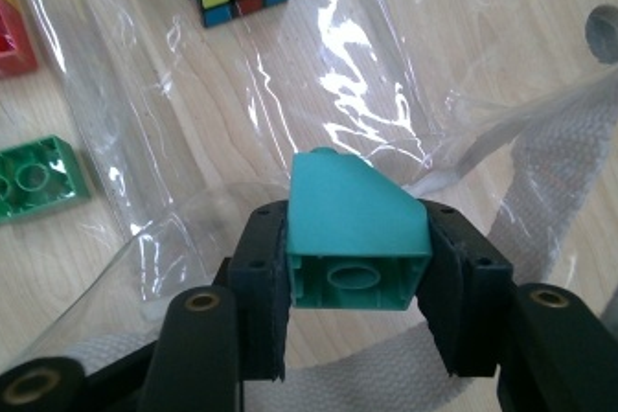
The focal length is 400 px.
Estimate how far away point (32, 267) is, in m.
0.204
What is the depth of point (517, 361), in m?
0.066
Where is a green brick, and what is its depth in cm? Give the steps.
Position in the image: (22, 181)
Opposite edges: (6, 150), (24, 215)
Apparent span = √((24 - 6)² + (215 - 150)²) = 67 px
True span ≈ 3.2 cm
Distance = focal length · true span / apparent span = 400 · 3.2 / 67 = 19.1 cm
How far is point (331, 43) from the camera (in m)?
0.247
